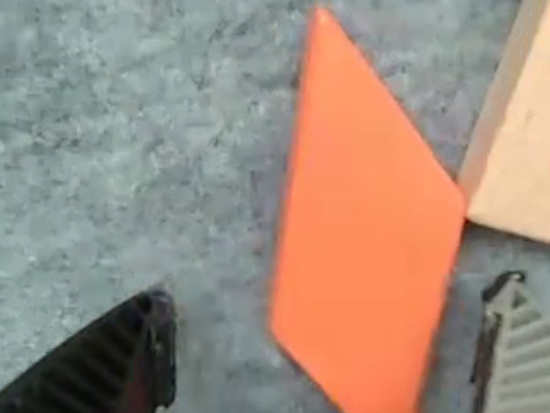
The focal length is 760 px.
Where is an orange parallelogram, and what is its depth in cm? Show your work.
Pixel: (372, 208)
Edges: (282, 227), (455, 251)
Size in the image = √((455 - 282)² + (251 - 227)²) = 175 px
Real size ≈ 2.6 cm
Depth = focal length · real size / size in the image = 760 · 2.6 / 175 = 11.3 cm
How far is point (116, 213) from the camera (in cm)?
12.3
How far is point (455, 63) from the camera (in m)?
0.11
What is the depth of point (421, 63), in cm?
11.2
